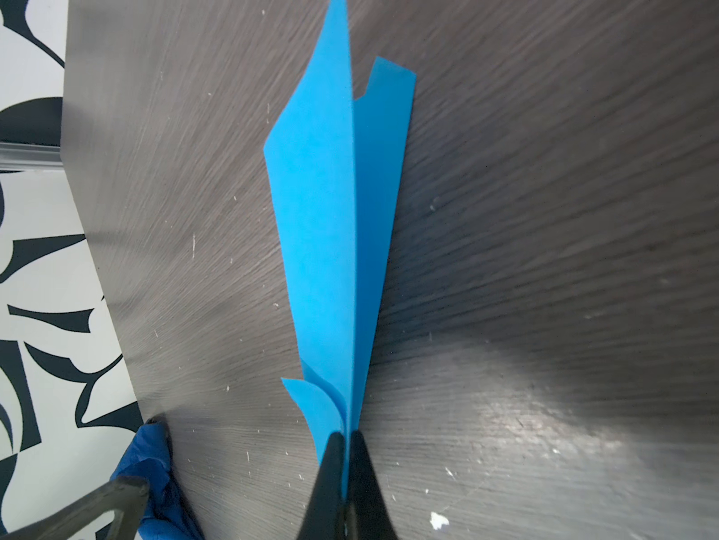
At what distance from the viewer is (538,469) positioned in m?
0.103

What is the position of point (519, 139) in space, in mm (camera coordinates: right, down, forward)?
(47, -36, 90)

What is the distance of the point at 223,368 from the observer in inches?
10.06

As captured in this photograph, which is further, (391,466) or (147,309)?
(147,309)

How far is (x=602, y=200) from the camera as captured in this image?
0.265 feet

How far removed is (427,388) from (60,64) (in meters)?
0.662

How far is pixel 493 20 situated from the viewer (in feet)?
0.291

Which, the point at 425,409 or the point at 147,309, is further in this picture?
the point at 147,309

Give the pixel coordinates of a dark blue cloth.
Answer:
(148, 471)

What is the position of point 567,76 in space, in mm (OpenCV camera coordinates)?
(54, -47, 81)

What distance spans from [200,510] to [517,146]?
514 millimetres

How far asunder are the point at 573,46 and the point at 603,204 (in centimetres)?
3.9

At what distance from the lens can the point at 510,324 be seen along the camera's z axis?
10.1cm

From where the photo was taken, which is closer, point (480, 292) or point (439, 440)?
point (480, 292)

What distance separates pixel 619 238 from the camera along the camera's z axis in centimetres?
8.0

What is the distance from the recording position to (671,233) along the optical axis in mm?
74

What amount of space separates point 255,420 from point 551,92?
10.06 inches

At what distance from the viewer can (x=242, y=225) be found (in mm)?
194
